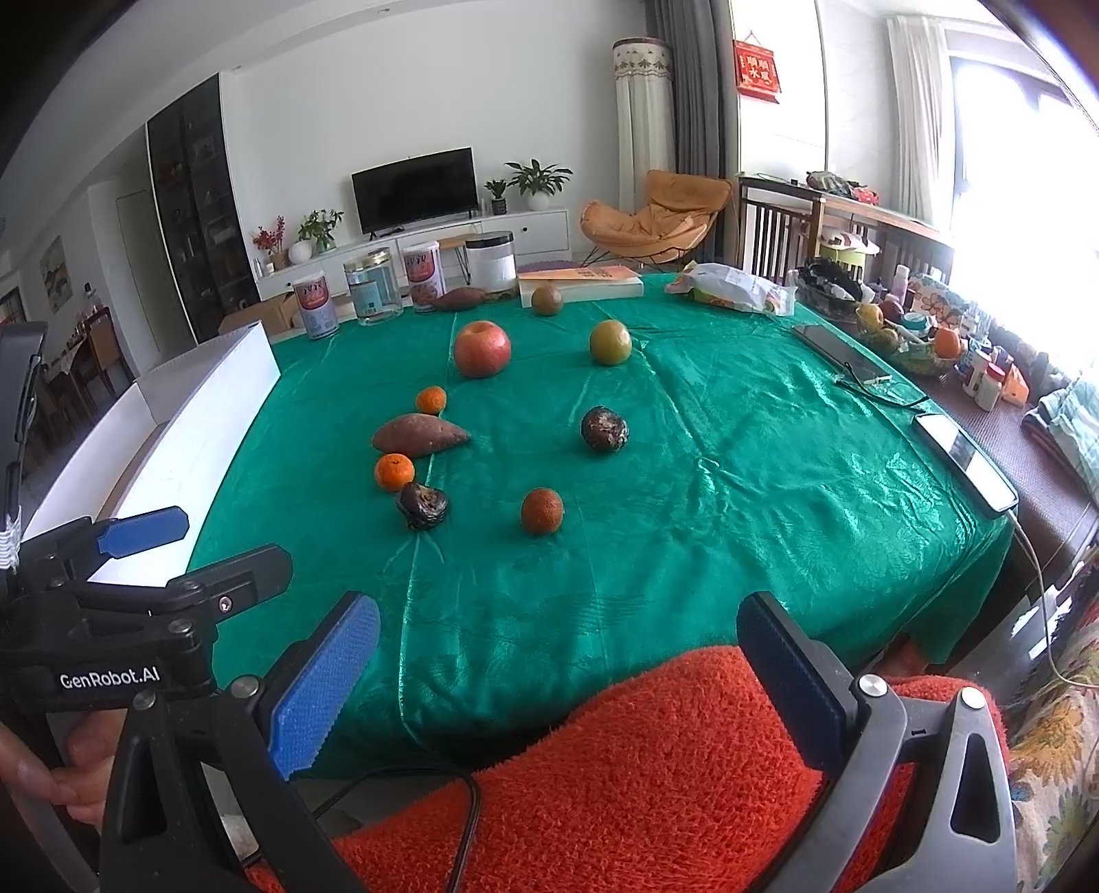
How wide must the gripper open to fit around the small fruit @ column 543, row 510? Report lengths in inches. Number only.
1.2
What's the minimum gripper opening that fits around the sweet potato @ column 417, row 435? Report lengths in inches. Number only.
1.5
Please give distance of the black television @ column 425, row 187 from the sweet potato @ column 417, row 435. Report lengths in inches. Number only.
114.0
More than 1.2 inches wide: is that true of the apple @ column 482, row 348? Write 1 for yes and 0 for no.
1
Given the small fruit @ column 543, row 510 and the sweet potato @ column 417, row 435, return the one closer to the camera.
small fruit
